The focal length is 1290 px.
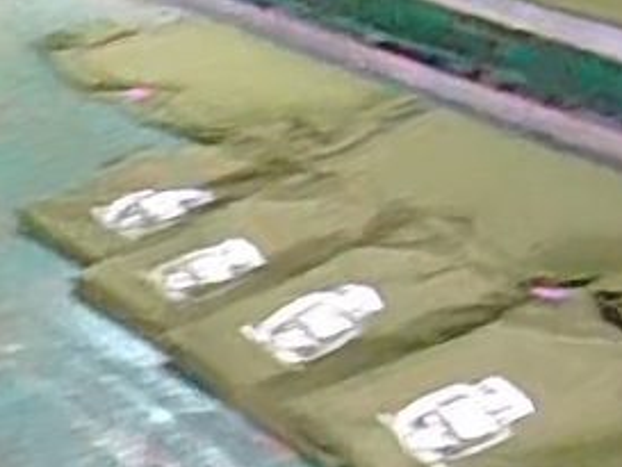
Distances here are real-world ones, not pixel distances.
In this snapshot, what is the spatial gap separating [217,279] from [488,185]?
16.63 inches

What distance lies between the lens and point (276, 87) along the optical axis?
1913mm

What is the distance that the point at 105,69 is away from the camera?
76.76 inches

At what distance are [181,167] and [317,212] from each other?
0.547 ft

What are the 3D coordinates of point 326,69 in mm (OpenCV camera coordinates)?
(23, -239, 1884)

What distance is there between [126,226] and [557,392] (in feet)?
1.687

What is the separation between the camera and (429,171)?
1.654m

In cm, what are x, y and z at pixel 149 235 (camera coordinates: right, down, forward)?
(-17.7, 0.3, 140.4)

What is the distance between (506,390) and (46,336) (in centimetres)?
43.4

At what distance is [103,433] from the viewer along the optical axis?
3.530 ft

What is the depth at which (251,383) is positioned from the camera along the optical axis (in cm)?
115.5

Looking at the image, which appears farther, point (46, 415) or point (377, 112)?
point (377, 112)

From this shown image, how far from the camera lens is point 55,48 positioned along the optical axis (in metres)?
1.947

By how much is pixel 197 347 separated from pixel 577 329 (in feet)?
1.171

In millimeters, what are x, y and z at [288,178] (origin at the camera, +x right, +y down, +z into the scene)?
(-27, -65, 1537)

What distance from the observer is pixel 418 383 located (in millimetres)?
1150

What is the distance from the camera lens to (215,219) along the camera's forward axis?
4.744 feet

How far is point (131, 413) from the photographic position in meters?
1.110

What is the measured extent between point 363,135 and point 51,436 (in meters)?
0.683
